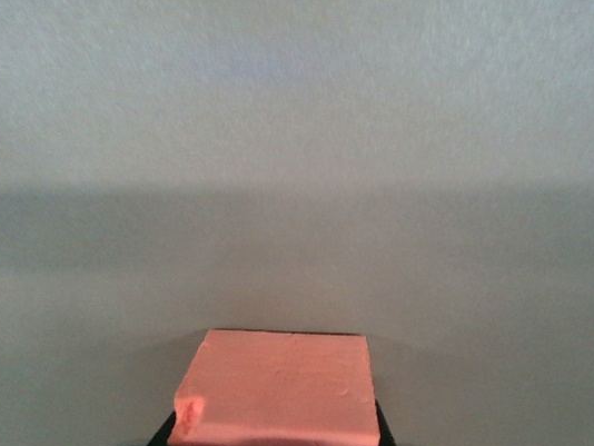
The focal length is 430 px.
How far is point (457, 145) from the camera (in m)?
0.146
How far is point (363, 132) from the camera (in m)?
0.146
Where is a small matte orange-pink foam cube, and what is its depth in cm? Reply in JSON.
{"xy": [275, 436], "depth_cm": 11.6}
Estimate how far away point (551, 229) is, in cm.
15.3
